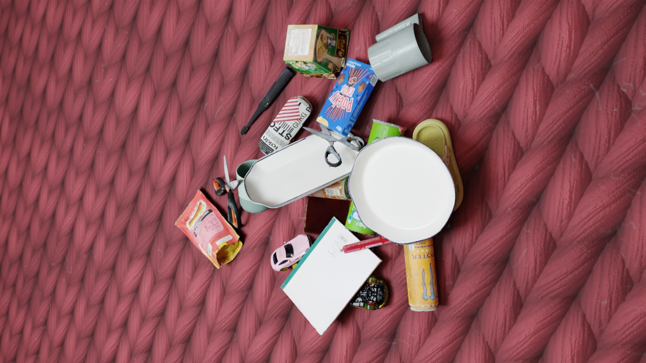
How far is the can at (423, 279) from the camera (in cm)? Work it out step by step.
Edge pixels: (418, 241), (425, 311)
True size ≈ 13.8 cm
Size in pixels = √((425 - 418)² + (311 - 241)²) = 70 px
Focal length ≈ 460 px
Depth = focal length · true size / size in pixels = 460 · 13.8 / 70 = 90.7 cm
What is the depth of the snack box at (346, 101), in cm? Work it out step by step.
Edge pixels: (366, 64), (330, 130)
True size ≈ 16.1 cm
Size in pixels = √((366 - 330)² + (130 - 64)²) = 75 px
Depth = focal length · true size / size in pixels = 460 · 16.1 / 75 = 98.7 cm
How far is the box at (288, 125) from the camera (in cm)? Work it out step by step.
Edge pixels: (306, 98), (264, 154)
True size ≈ 16.6 cm
Size in pixels = √((306 - 264)² + (154 - 98)²) = 70 px
Depth = focal length · true size / size in pixels = 460 · 16.6 / 70 = 109.1 cm
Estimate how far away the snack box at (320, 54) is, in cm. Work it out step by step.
Edge pixels: (283, 51), (347, 51)
True size ≈ 13.9 cm
Size in pixels = 347 - 283 = 64 px
Depth = focal length · true size / size in pixels = 460 · 13.9 / 64 = 99.9 cm
